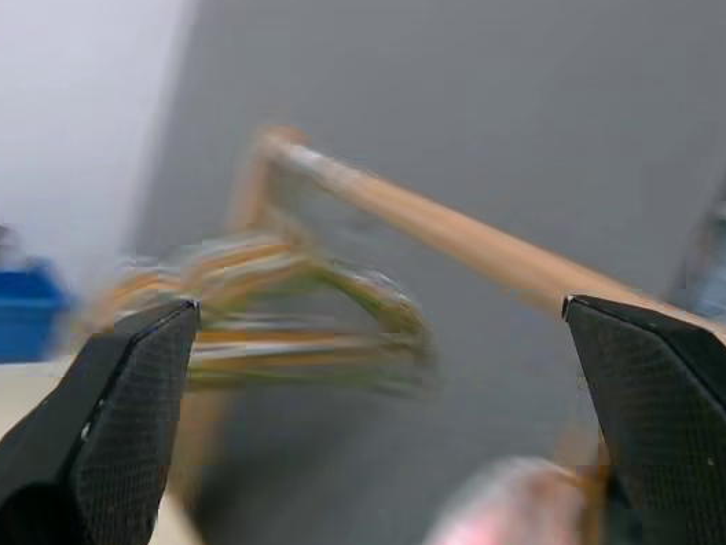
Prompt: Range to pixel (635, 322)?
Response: 8.4cm

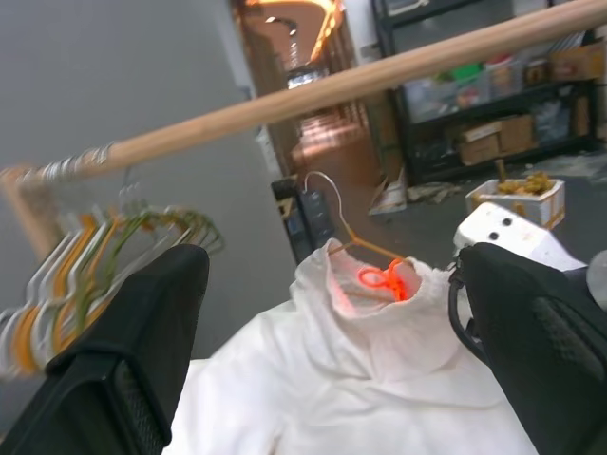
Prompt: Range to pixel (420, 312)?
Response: 30.4cm

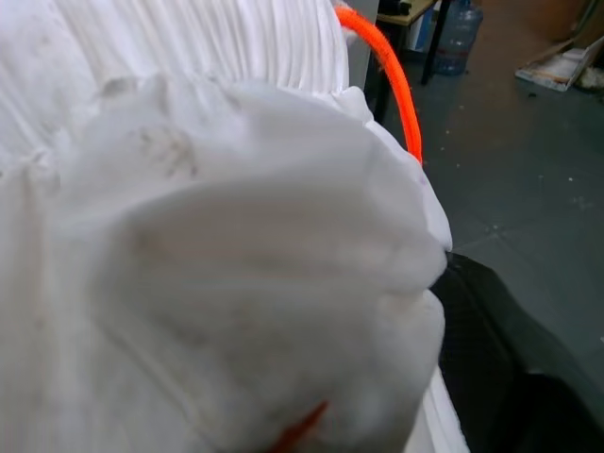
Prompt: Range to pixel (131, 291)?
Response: 9.3cm

